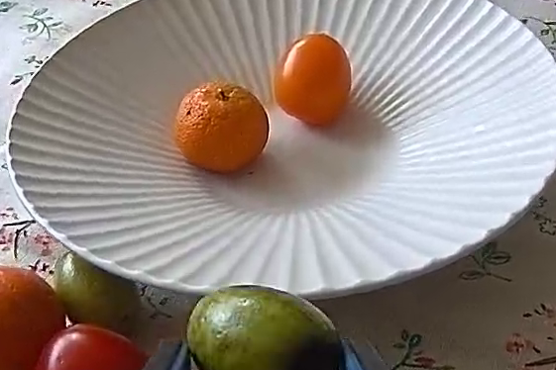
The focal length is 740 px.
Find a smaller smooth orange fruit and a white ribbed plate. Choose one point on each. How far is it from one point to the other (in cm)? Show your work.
Smaller smooth orange fruit: at (315, 69), depth ≈ 29.8 cm
White ribbed plate: at (447, 141), depth ≈ 27.5 cm
Difference in the image plane ≈ 5.8 cm
Depth difference = 29.8 - 27.5 = 2.3 cm
Straight-line distance = sqrt(difference in the image plane^2 + depth difference^2) = sqrt(5.8^2 + 2.3^2) = 6.2 cm
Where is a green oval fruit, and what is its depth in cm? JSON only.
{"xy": [271, 351], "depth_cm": 13.4}
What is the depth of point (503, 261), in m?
0.25
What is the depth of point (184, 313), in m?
0.25
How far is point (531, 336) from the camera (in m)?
0.22
